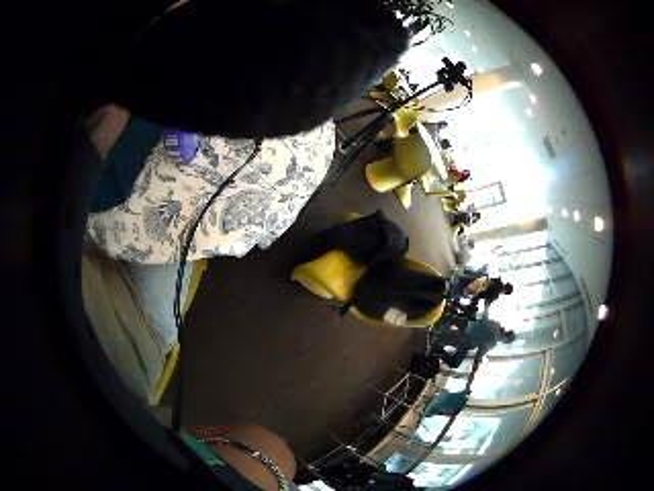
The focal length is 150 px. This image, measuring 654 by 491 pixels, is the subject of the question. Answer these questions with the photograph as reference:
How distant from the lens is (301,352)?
0.878 m

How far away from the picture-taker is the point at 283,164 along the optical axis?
0.335 metres

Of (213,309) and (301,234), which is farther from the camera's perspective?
(301,234)

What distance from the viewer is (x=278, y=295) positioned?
2.890 feet

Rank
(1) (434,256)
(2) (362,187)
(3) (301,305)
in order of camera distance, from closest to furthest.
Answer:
(3) (301,305), (2) (362,187), (1) (434,256)

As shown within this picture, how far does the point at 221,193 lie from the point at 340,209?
1007 mm

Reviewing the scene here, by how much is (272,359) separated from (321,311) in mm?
461

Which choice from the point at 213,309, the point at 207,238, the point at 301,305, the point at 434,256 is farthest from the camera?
the point at 434,256

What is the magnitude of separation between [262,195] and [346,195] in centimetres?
103.8

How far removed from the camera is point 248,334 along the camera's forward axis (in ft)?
2.413

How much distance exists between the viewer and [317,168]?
1.280 ft

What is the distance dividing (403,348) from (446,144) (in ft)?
11.471

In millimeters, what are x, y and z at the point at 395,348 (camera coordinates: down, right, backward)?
(1223, 691, -1361)

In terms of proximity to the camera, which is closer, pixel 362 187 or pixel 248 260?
pixel 248 260

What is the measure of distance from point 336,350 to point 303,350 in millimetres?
275

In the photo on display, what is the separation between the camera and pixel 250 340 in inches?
28.82

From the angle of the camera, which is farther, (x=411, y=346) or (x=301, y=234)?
(x=411, y=346)

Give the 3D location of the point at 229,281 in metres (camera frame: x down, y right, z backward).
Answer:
(0.252, -0.573, -0.748)

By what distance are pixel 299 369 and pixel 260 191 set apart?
115.3 cm

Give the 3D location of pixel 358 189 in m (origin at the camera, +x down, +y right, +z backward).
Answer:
(-0.430, 0.243, -1.359)

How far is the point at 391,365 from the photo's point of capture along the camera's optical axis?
1.304m

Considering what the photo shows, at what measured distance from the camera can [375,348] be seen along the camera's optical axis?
47.73 inches

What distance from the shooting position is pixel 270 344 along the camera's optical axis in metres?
0.790
